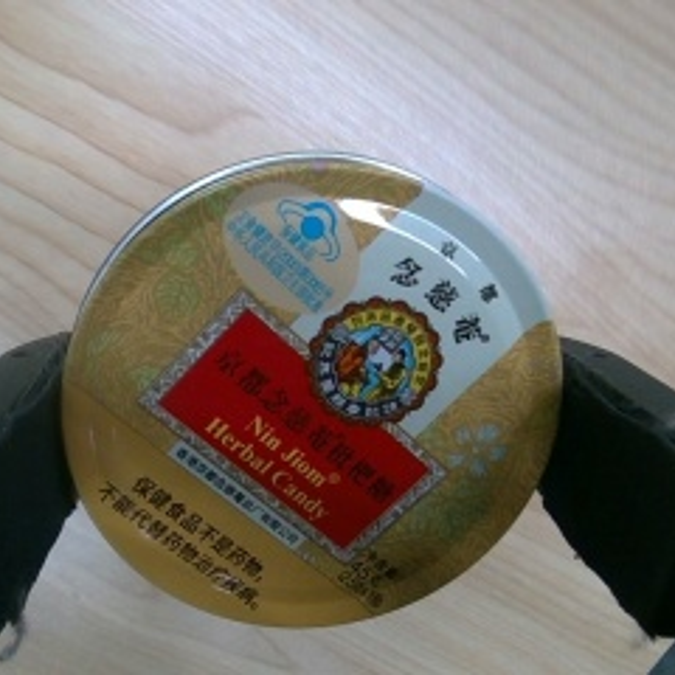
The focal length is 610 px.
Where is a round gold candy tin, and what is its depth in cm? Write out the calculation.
Pixel: (313, 375)
Endpoints: (66, 390), (558, 390)
Size in the image = 558 − 66 = 492 px
True size ≈ 5.9 cm
Distance from the camera = focal length × true size / size in the image = 610 × 5.9 / 492 = 7.3 cm
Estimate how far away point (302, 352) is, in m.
0.071
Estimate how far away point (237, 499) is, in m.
0.075
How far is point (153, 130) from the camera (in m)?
0.155
